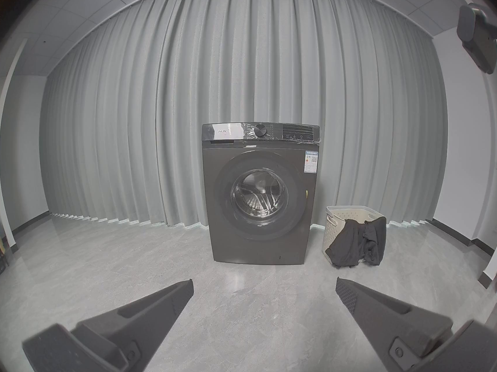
teleop here, will the washing machine fit between the pads at 1400mm open? (Y/N) Y
Please compare the laundry basket and the washing machine and say which is nearer to the camera. Tell me briefly. The nearer one is the washing machine.
Camera-to-dark garment range? Tell me briefly. The dark garment sits about 800mm away.
